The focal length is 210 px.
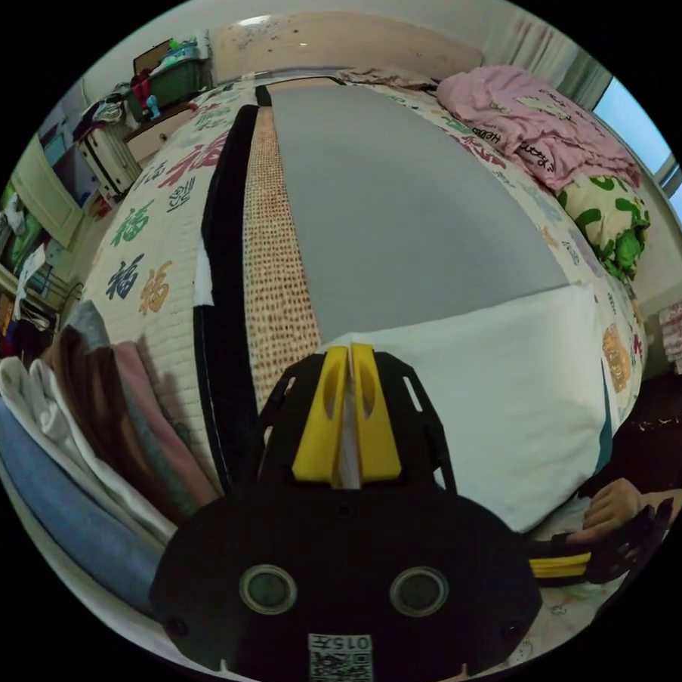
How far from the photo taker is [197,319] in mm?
253

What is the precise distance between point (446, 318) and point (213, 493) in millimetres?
392

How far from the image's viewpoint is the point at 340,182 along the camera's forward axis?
34.3 centimetres

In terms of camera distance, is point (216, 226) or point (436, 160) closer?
point (216, 226)

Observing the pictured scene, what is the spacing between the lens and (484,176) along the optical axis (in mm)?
409

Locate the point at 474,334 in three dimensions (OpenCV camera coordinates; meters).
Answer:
(0.184, -0.010, 0.257)

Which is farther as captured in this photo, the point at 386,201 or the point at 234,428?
the point at 386,201

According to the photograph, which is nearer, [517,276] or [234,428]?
[234,428]

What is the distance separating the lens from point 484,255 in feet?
1.016

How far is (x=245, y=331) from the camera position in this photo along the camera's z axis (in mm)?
256

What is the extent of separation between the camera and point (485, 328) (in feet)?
0.856

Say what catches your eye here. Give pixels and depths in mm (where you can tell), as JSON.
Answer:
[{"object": "pink blanket", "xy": [536, 125]}, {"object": "green-patterned pillow", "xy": [612, 216]}, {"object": "woven strip", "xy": [276, 261], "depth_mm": 288}, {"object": "grey mat", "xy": [408, 216], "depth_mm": 321}]

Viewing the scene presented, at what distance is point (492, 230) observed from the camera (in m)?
0.333

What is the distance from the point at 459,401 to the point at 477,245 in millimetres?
280

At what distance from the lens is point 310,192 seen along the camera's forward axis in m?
0.331

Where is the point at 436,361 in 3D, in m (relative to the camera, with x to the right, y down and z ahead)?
(0.122, 0.026, 0.252)

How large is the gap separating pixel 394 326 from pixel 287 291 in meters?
0.150

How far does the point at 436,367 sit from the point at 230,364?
0.260m
